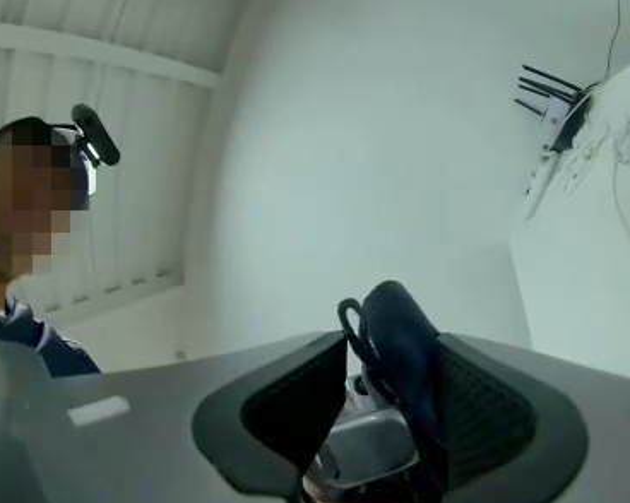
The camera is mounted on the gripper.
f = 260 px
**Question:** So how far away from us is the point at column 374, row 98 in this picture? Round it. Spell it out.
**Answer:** Ninety-seven centimetres

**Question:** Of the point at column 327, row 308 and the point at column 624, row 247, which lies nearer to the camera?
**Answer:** The point at column 624, row 247

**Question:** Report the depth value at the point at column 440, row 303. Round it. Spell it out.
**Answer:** One hundred five centimetres

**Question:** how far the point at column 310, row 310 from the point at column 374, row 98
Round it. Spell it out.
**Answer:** One hundred fifteen centimetres

